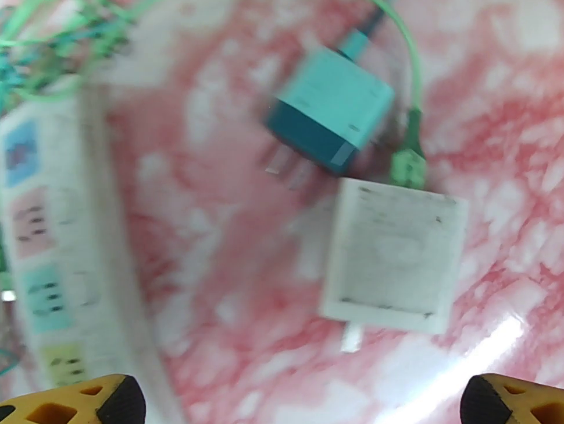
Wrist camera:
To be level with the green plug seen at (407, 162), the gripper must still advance three inches.
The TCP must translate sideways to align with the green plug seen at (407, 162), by two inches to the right.
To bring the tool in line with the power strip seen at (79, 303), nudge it left.
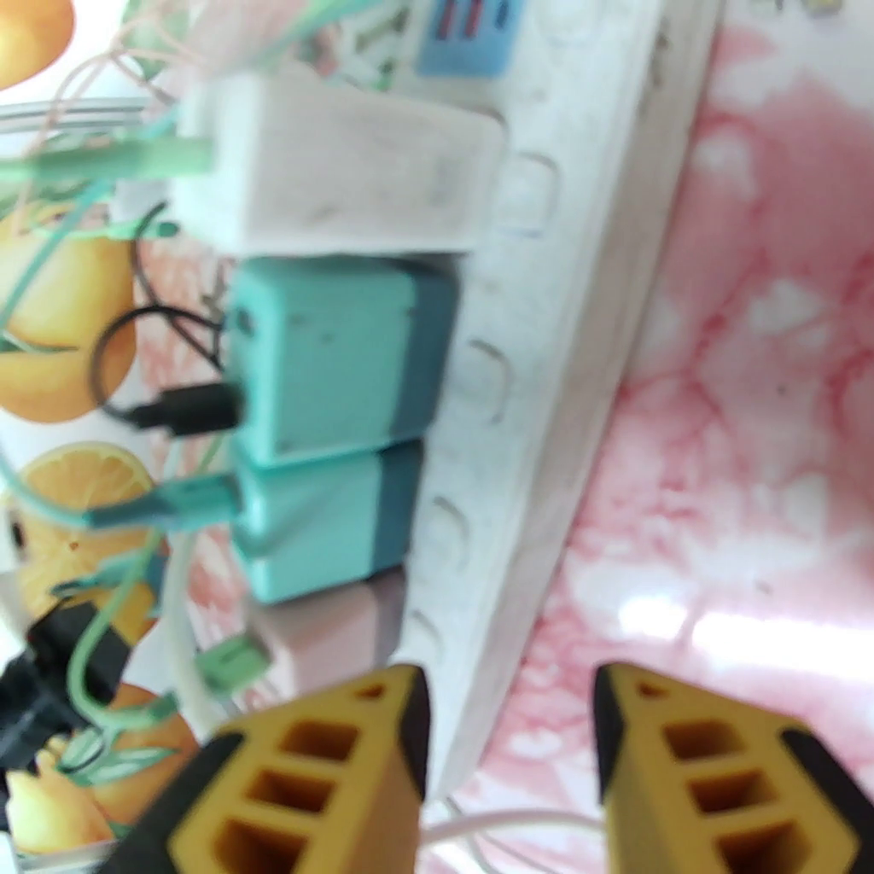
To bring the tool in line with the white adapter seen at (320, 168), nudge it left.
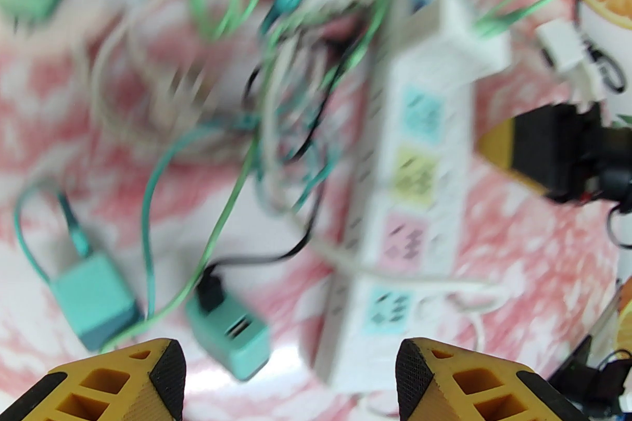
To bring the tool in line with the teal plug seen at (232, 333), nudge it left.
